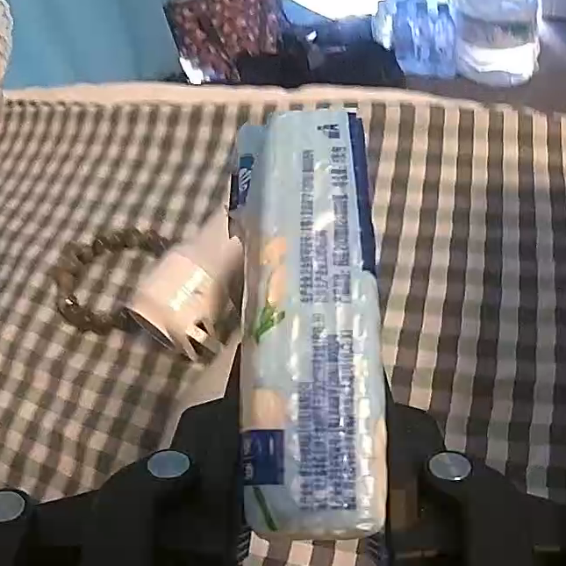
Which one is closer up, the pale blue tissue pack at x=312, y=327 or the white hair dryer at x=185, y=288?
pale blue tissue pack
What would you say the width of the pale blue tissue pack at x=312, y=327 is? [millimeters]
22
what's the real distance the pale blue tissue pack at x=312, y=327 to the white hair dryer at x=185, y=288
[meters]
0.186
